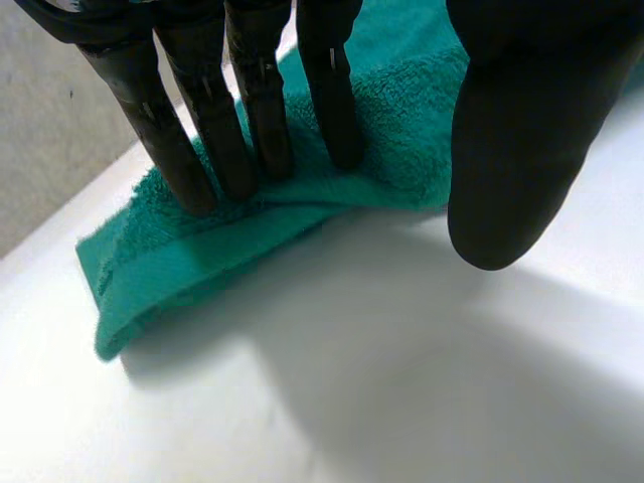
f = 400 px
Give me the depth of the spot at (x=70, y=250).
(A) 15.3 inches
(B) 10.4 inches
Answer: (A)
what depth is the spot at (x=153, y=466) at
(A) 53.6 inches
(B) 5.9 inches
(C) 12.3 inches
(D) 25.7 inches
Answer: (B)
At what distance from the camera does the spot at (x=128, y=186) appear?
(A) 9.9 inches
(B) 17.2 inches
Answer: (B)
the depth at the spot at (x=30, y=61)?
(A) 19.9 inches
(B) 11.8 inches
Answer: (A)
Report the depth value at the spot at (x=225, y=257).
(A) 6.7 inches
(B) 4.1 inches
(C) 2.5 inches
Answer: (A)
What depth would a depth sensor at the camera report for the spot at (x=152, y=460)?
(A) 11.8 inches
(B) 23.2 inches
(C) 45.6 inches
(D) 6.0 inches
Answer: (D)
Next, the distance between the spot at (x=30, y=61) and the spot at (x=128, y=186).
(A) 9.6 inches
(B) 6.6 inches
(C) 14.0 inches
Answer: (A)
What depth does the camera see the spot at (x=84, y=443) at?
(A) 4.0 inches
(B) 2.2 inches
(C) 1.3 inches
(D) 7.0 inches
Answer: (D)
